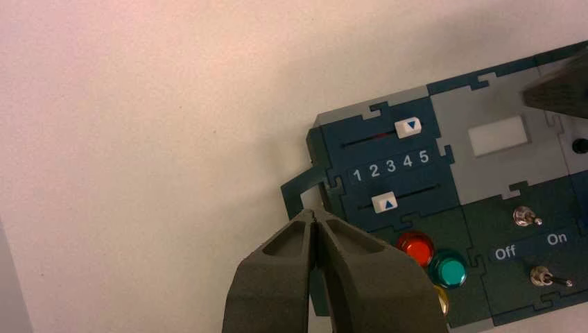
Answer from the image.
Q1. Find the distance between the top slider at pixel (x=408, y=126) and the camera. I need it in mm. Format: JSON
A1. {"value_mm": 243}

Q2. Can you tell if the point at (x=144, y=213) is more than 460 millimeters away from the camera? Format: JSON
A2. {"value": false}

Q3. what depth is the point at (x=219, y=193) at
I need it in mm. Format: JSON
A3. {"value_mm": 344}

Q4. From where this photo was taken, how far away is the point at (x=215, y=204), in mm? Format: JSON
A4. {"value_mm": 344}

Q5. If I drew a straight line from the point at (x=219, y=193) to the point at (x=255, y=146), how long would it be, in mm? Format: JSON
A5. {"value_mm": 68}

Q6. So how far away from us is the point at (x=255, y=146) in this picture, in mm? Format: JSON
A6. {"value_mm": 345}

